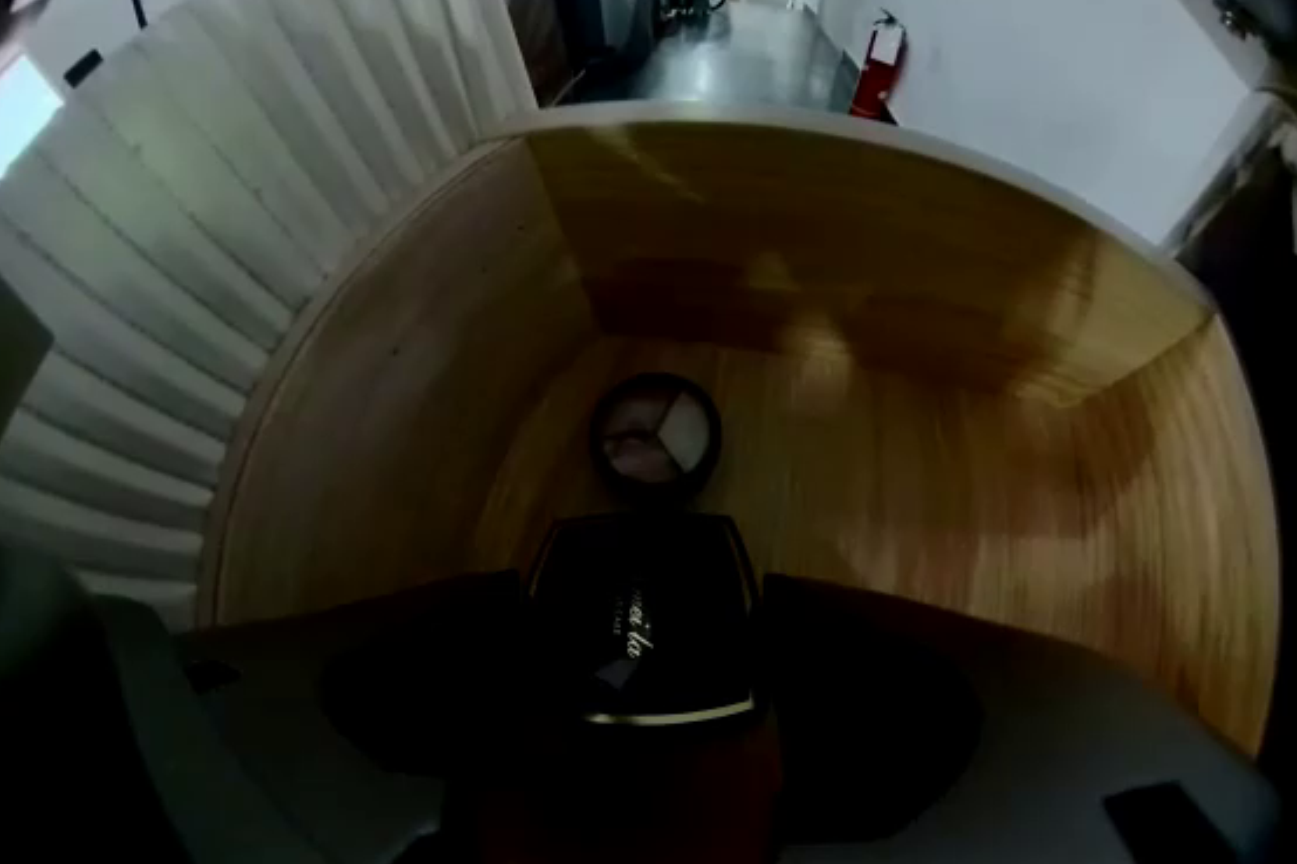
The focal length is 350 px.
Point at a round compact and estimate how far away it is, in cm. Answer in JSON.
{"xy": [654, 432], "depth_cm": 13.9}
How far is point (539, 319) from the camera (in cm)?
13.3
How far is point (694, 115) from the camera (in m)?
0.07
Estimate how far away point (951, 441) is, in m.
0.13
